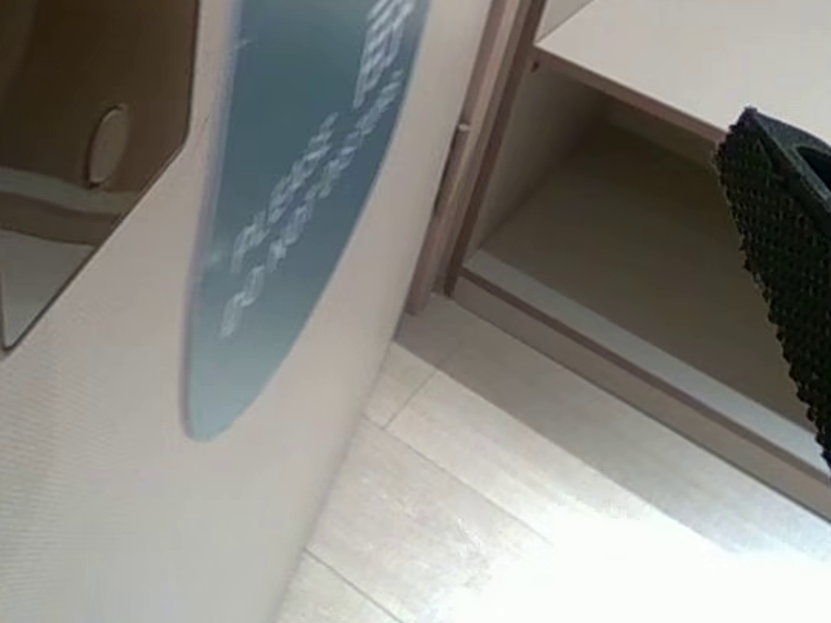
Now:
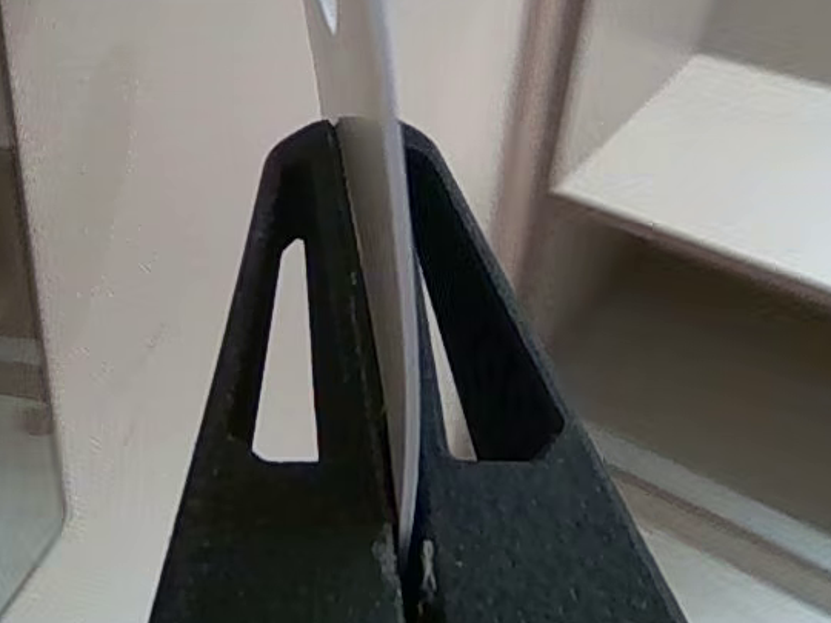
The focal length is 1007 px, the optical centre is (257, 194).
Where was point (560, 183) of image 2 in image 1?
[540, 39]
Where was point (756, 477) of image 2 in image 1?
[689, 344]
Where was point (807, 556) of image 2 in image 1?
[729, 417]
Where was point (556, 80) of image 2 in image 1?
out of view
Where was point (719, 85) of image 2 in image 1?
out of view
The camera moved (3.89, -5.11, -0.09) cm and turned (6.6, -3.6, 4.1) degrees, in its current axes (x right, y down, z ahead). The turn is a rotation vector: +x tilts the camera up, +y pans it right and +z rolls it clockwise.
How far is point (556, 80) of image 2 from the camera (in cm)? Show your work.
Match in image 1: out of view, so can't triangulate
Estimated depth ≈ 98.6 cm
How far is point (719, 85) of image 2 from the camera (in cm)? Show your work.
Match in image 1: out of view, so can't triangulate
Estimated depth ≈ 125.2 cm
